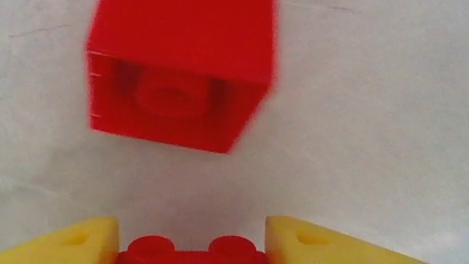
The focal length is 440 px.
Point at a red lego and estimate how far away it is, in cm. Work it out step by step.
Position in the image: (180, 49)
Endpoints: (92, 25), (275, 60)
Span in pixels = sqrt((275 - 92)**2 + (60 - 25)**2) = 186 px
True span ~ 3.0 cm
Distance = focal length * true span / span in pixels = 440 * 3.0 / 186 = 7.1 cm
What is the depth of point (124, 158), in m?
0.102
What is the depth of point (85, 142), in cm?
10.1
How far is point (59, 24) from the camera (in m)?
0.097
